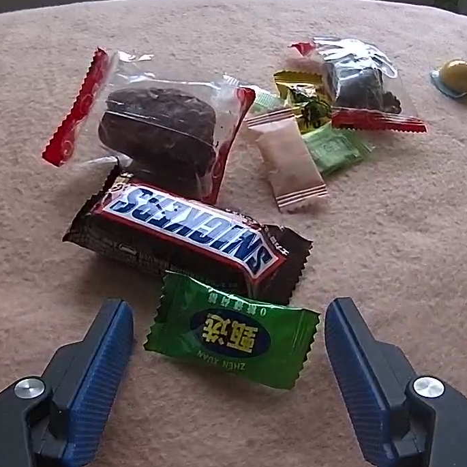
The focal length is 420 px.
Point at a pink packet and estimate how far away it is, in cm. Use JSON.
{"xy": [292, 172], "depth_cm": 16.9}
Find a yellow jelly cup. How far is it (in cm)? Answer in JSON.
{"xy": [457, 78], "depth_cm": 24.3}
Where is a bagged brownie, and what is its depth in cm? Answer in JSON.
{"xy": [356, 80], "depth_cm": 19.6}
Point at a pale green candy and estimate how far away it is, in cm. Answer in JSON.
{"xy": [339, 148], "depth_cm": 18.7}
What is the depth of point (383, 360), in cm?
8.6
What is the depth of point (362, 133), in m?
0.203
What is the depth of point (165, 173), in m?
0.154
